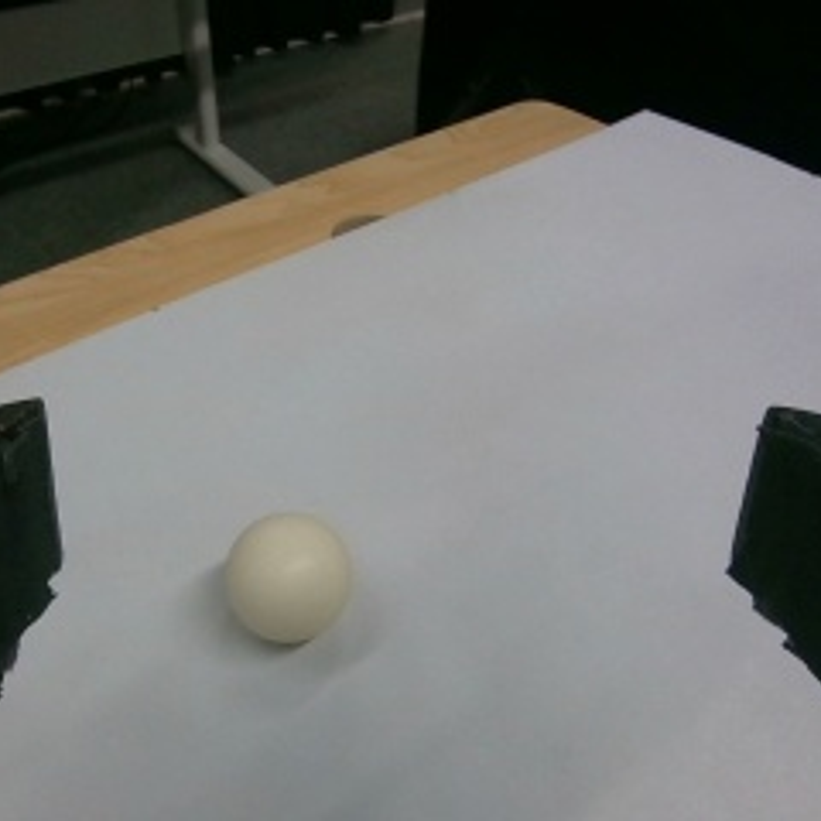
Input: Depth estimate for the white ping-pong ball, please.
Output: about 9 in
